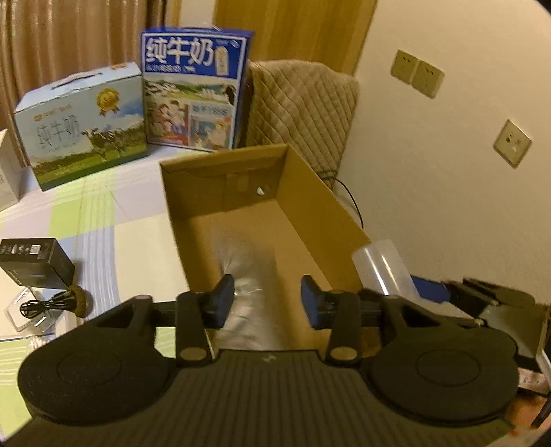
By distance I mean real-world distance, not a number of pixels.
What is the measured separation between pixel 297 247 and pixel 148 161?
14.99 inches

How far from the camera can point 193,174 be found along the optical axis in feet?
1.22

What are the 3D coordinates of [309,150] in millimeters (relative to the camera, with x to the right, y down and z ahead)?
(135, -228, 830)

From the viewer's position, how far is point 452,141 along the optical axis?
0.55m

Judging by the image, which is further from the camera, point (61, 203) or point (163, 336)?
point (61, 203)

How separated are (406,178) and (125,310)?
0.82 metres

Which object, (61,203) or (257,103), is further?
(257,103)

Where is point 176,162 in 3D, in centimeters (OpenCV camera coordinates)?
(-13.2, -8.0, 34.5)

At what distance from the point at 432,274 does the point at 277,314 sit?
0.64m

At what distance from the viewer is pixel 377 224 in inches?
34.61

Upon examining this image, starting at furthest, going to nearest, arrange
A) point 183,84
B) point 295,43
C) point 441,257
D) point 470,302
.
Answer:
point 441,257 > point 295,43 > point 183,84 > point 470,302

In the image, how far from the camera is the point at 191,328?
0.07 meters

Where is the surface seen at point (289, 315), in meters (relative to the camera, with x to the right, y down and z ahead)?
(0.030, 0.143, 0.357)

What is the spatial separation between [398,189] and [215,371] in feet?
2.76

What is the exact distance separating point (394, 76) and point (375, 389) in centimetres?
84.0

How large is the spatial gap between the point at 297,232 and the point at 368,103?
583mm

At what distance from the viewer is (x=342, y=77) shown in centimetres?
71.0

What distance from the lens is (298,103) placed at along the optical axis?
2.252ft

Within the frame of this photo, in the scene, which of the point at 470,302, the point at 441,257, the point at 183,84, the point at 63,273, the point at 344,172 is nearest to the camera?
the point at 470,302

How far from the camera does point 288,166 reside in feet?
1.43

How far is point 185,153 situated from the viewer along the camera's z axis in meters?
0.57

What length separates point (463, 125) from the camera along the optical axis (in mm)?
501

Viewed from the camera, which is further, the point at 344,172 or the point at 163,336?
the point at 344,172
